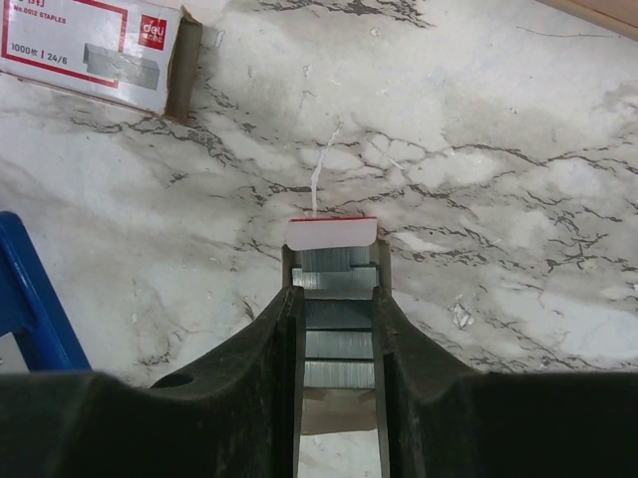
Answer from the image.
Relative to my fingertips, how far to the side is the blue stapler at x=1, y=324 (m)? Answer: It's 0.135 metres left.
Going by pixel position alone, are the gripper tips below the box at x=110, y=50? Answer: Yes.
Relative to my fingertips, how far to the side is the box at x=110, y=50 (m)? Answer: It's 0.081 metres left.
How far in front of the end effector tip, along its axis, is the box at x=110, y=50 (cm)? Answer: 6.8 centimetres ahead.
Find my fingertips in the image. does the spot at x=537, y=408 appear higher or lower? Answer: The spot at x=537, y=408 is lower in the image.
